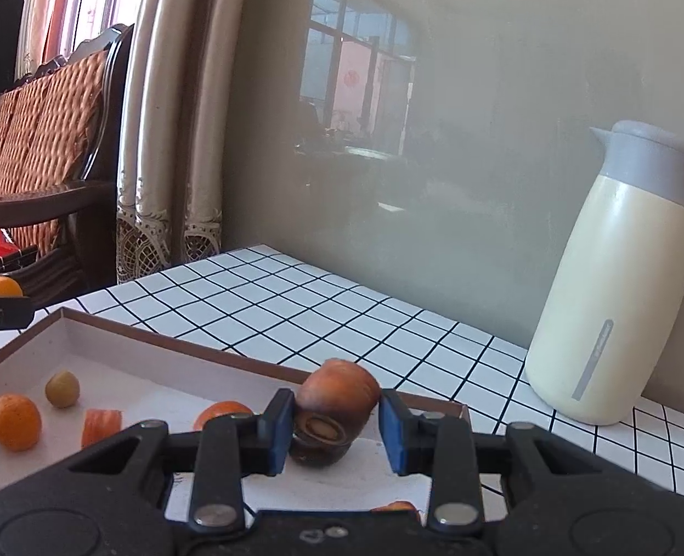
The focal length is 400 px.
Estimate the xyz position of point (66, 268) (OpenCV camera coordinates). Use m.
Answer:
(-0.551, -0.026, 0.687)

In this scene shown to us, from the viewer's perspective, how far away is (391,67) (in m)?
0.493

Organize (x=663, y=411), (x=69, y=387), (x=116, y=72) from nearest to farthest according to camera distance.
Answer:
1. (x=69, y=387)
2. (x=663, y=411)
3. (x=116, y=72)

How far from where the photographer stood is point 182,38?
1.726 feet

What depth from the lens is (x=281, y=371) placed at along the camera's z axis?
274mm

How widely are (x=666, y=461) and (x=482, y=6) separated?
545 mm

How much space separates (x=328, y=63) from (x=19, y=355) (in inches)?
20.92

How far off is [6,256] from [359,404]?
2.918ft

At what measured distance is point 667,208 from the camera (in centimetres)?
25.4

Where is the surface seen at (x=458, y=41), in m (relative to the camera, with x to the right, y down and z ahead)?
(0.145, -0.298, 0.437)

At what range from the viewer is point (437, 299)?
0.526m

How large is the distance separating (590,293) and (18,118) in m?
1.659

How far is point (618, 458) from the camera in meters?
0.277

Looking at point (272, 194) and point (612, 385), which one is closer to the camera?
point (612, 385)

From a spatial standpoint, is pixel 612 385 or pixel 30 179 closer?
pixel 612 385

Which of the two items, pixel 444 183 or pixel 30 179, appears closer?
pixel 444 183

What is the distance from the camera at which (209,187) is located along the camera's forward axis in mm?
631

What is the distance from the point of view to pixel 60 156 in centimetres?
70.9

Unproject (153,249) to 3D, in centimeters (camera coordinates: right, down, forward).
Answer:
(-31.0, -5.0, 62.3)

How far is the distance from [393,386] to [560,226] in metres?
0.268

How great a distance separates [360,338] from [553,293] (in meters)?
0.202

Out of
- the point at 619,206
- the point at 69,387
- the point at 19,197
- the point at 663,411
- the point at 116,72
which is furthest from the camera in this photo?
the point at 116,72

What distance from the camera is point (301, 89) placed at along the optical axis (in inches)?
22.71
